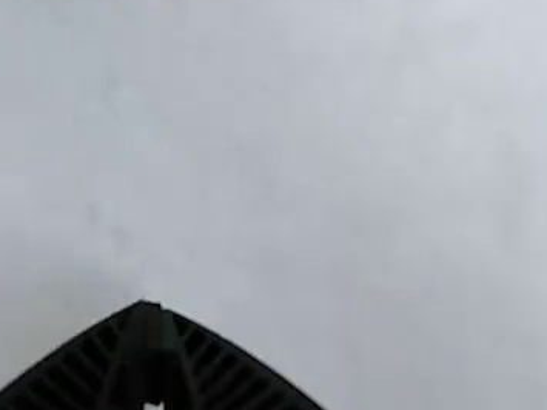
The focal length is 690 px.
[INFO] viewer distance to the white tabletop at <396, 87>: 146 millimeters
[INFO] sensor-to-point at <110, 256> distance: 137 millimeters
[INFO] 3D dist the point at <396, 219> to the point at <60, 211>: 68 millimeters
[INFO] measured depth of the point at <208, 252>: 139 millimeters
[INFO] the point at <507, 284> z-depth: 145 millimeters
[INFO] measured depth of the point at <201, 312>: 138 millimeters
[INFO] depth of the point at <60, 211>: 137 millimeters
